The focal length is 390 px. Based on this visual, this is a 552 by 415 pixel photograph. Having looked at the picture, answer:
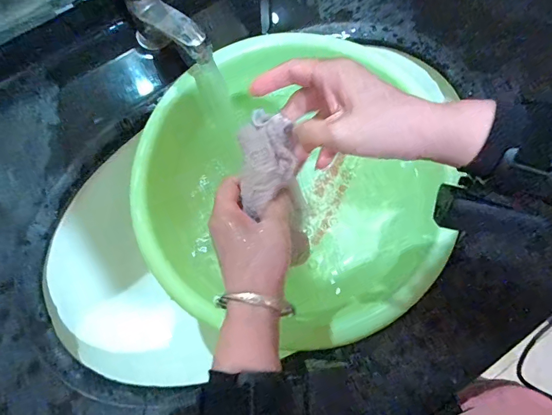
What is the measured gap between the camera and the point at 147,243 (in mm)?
394

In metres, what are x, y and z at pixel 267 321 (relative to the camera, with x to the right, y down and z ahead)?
(-0.006, 0.079, 0.268)

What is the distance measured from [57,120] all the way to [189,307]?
0.844 ft

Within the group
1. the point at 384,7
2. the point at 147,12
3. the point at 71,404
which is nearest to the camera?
the point at 71,404

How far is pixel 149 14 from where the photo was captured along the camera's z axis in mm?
401

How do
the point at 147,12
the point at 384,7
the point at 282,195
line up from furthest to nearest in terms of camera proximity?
the point at 384,7
the point at 147,12
the point at 282,195

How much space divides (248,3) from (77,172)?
0.283 meters

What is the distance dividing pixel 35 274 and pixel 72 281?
0.204ft

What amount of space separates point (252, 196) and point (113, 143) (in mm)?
208

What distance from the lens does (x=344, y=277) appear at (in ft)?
1.568

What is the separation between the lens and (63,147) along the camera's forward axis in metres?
0.424

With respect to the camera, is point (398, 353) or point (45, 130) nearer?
point (398, 353)

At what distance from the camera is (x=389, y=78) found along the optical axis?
1.469 ft

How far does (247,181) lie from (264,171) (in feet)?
0.067

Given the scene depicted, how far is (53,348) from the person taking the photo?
1.225 feet

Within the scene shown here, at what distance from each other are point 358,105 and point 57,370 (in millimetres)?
355

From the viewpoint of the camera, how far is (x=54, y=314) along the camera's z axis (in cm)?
41.8

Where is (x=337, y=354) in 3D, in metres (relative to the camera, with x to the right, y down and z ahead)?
(0.058, 0.137, 0.362)

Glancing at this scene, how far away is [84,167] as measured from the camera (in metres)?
0.419

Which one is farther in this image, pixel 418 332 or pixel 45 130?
pixel 45 130

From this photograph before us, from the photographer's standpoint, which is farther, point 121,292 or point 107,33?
point 121,292

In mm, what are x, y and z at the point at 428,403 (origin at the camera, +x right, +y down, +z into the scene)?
(142, 182, 362)

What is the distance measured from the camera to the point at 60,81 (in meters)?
0.441
